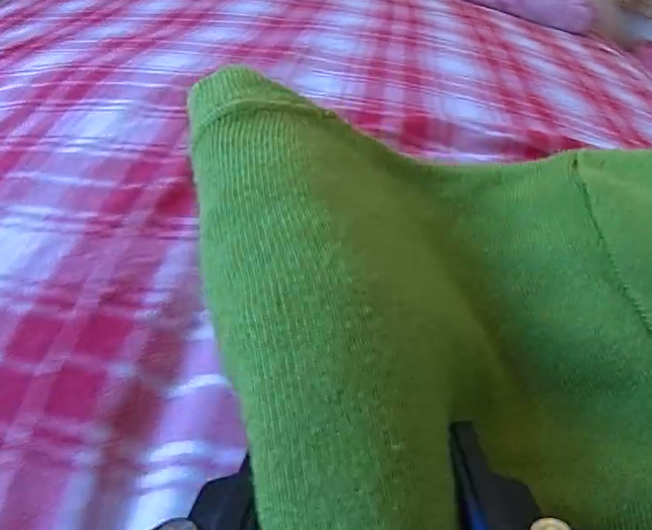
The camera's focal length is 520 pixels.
In three-dimensional space, how far apart are the spot at (438, 321) and the green knit garment at (464, 321)? I need it in meters. Leave out the unit.
Answer: 0.018
Depth order question: does the spot at (137, 404) come after the spot at (438, 321) going away from the camera? (yes/no)
Answer: Yes
Quick one: depth of the spot at (14, 382)? I need it in meters. Leave out the unit.
Answer: 0.210
Please tell me the depth of the green knit garment at (464, 321) as seen from the camera. I need it in meters. Leave out the unit.
Answer: 0.141
So how far away from us is the spot at (622, 440) in this picture? I need it in meters. Leave out the unit.
Answer: 0.122
In the actual world, the spot at (137, 404) is how far from the spot at (254, 162)? I need it in meters. Leave out the unit.
Answer: 0.130
For this image, determine the depth of the spot at (254, 162). I need it in meters. Leave out the unit.
Answer: 0.150
What's the camera depth reading for the spot at (310, 48)? I need it in meters. Leave out the unit.
Answer: 0.620
